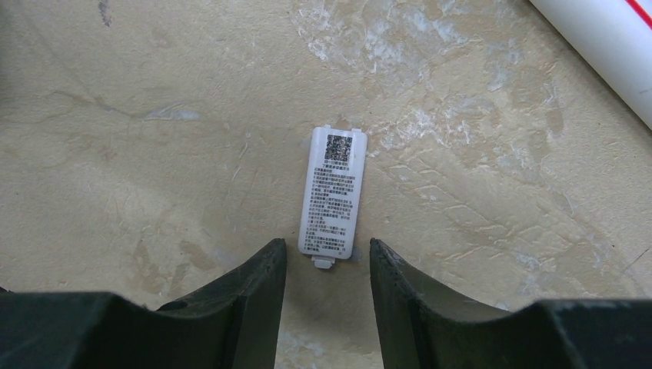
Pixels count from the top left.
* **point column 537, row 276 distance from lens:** 15.6 cm
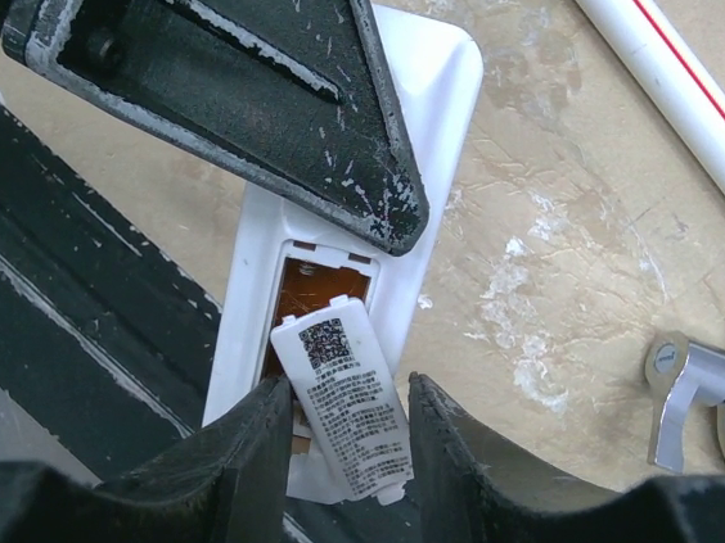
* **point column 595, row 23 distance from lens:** 27.7 cm
